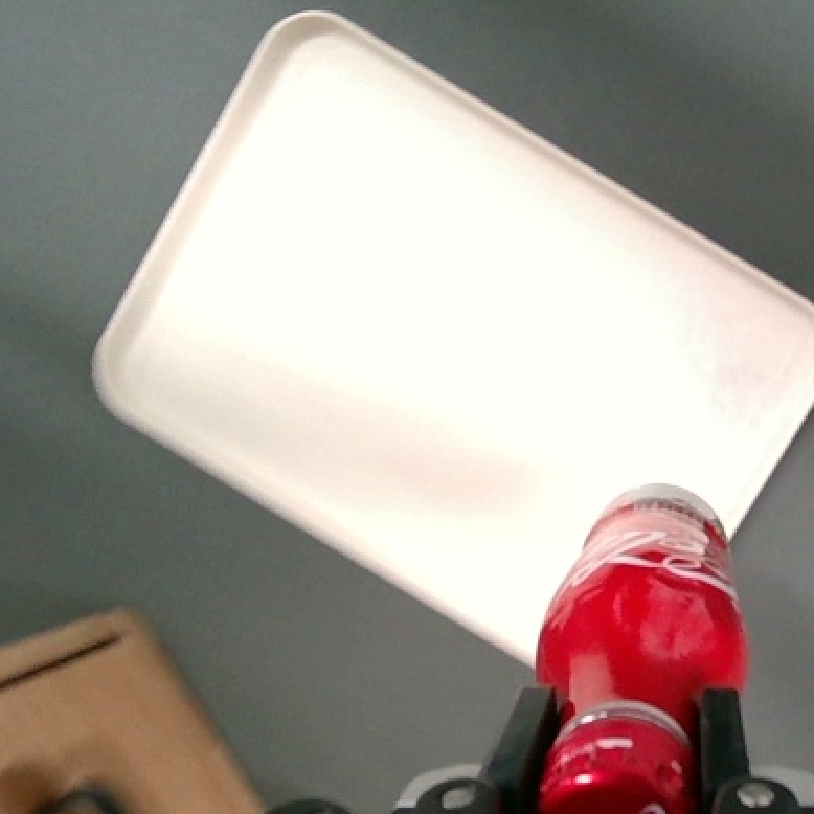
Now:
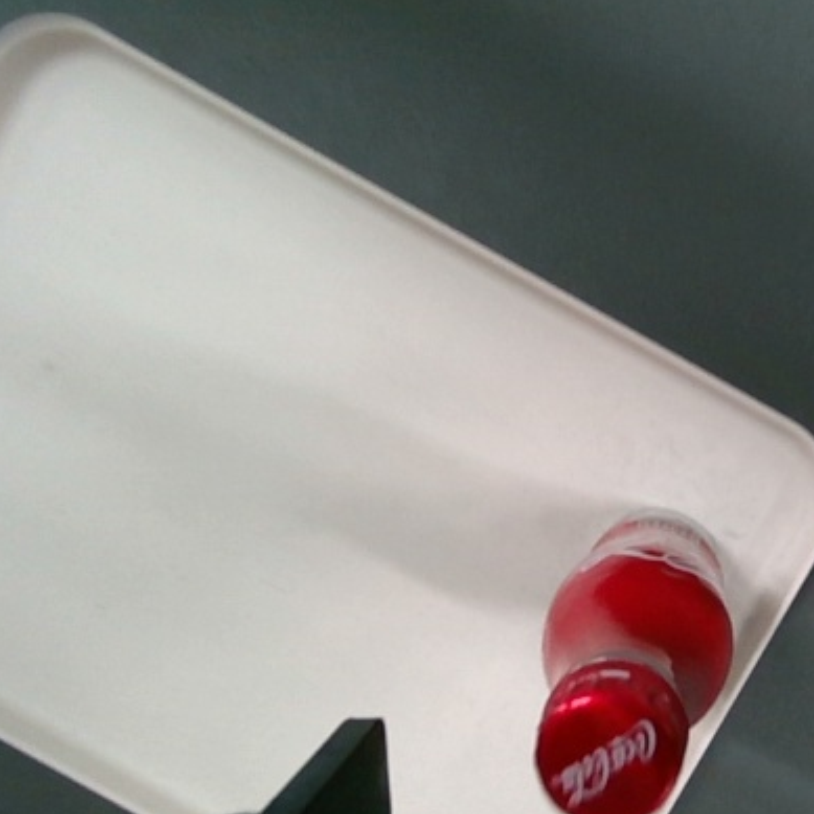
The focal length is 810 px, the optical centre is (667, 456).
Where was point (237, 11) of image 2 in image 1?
[433, 7]
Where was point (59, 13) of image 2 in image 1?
[313, 10]
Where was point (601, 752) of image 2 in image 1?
moved
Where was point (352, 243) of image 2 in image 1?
[508, 170]
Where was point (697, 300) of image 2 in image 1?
[743, 216]
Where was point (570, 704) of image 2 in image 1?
moved
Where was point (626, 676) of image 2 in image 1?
moved
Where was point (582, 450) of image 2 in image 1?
[661, 317]
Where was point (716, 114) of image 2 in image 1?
[760, 88]
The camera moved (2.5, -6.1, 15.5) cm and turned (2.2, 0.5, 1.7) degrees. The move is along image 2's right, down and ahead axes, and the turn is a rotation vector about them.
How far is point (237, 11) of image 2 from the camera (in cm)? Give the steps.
Same point in image 1: (433, 7)
Lens distortion: small
Corrected for the turn = (433, 7) rotated by (-2.2, -0.5, -1.7) degrees = (418, 53)
Disparity in x = 418 - 237 = 181 px
Pixels from centre = 418 - 667 = -249 px
Depth = (focal length · move right - pixels from centre · move ahead) / disparity = (810 · 2.5 - (-249) · 15.5) / 181 = (2025 - (-3859.5)) / 181 = 5884.5 / 181 = 32.5 cm
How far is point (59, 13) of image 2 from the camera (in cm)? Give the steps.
Same point in image 1: (313, 10)
Lens distortion: small
Corrected for the turn = (313, 10) rotated by (-2.2, -0.5, -1.7) degrees = (299, 59)
Disparity in x = 299 - 59 = 240 px
Pixels from centre = 299 - 667 = -368 px
Depth = (focal length · move right - pixels from centre · move ahead) / disparity = (810 · 2.5 - (-368) · 15.5) / 240 = (2025 - (-5704)) / 240 = 7729 / 240 = 32.2 cm
